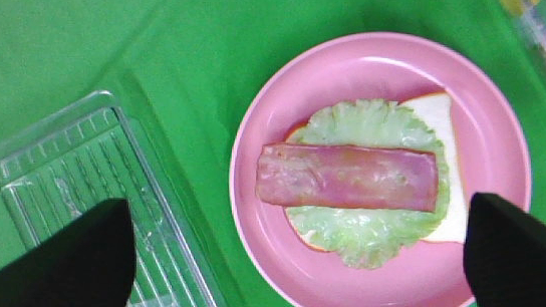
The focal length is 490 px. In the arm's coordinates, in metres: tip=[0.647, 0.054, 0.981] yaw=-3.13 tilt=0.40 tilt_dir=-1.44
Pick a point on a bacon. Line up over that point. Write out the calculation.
Bacon: at (346, 177)
Where the gripper would land: (307, 156)
Offset right in the image ≈ 0.028 m
Offset up in the image ≈ -0.014 m
Image right, in the arm's axes = (cos(yaw), sin(yaw)) = (cos(-3.13), sin(-3.13)) = (-1.000, -0.012)
Image up, in the arm's axes = (-sin(yaw), cos(yaw)) = (0.012, -1.000)
Move = offset right × image right + offset up × image up = 0.028 × (-1.000, -0.012) + (-0.014) × (0.012, -1.000) = (-0.028, 0.014) m
Goal = tip + move = (0.647, 0.054) + (-0.028, 0.014) = (0.619, 0.068) m
Length of the move = √((-0.028)² + 0.014²) = 0.031 m
Already lined up (within 0.02 m)? 0.031 ≥ 0.02, so no
